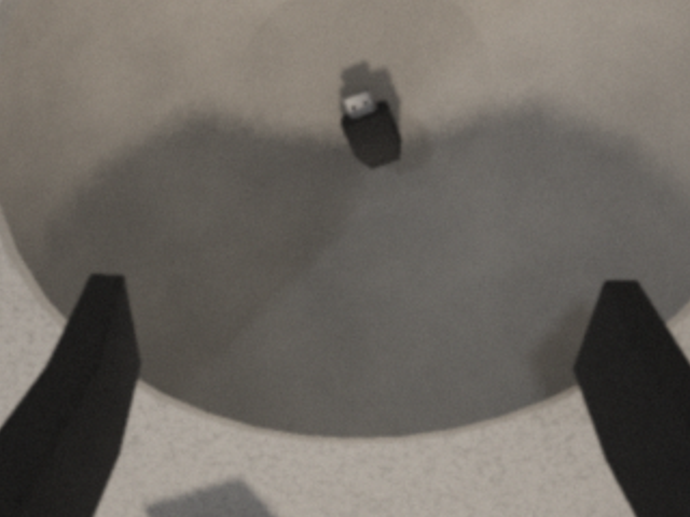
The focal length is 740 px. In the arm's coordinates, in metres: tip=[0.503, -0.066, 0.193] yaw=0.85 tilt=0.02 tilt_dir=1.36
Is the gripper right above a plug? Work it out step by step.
Plug: at (371, 130)
Going straight down, the gripper lands at: (336, 68)
Gap right in the image ≈ 0.010 m
Gap up in the image ≈ -0.016 m
Image right, in the arm's axes = (cos(yaw), sin(yaw)) = (cos(0.85), sin(0.85)) = (0.660, 0.751)
Image up, in the arm's axes = (-sin(yaw), cos(yaw)) = (-0.751, 0.660)
Move = gap right × image right + gap up × image up = 0.010 × (0.660, 0.751) + (-0.016) × (-0.751, 0.660) = (0.019, -0.003) m
Goal = tip + move = (0.503, -0.066) + (0.019, -0.003) = (0.522, -0.069) m
Length of the move = √(0.019² + (-0.003)²) = 0.019 m
Lined up (within 0.02 m)? 0.019 < 0.02, so yes
